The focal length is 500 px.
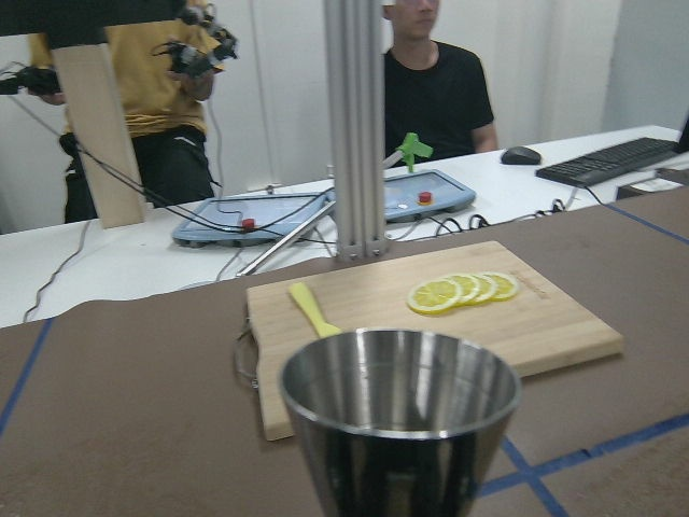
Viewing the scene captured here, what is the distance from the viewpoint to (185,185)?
1.402m

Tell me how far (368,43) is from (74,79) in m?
0.766

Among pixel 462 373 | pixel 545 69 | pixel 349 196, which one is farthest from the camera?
pixel 545 69

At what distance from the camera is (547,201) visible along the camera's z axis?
1083 millimetres

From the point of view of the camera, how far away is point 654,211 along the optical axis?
29.25 inches

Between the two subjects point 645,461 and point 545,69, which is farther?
point 545,69

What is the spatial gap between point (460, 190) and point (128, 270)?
70.7cm

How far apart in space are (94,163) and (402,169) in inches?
28.83

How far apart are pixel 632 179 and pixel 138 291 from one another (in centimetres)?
108.6

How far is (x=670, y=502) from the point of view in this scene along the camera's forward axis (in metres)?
0.325

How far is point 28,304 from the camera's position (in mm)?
869

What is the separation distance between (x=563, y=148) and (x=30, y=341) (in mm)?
1367

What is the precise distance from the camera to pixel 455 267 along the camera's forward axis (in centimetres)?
60.2

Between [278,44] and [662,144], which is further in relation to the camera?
[278,44]

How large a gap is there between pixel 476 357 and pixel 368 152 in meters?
0.513

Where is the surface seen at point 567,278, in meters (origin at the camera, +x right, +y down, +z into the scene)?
(0.264, 0.020, 0.593)

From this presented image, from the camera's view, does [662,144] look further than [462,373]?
Yes

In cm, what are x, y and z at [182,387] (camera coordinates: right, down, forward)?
(-15.4, 11.9, 47.5)

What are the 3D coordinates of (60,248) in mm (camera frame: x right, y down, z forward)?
(-617, -28, 1085)

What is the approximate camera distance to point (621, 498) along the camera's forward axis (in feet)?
1.086

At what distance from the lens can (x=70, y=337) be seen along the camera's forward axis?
569 mm

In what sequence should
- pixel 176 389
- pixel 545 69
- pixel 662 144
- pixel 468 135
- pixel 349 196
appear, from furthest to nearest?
pixel 545 69 → pixel 468 135 → pixel 662 144 → pixel 349 196 → pixel 176 389

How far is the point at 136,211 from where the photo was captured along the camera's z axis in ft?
3.841
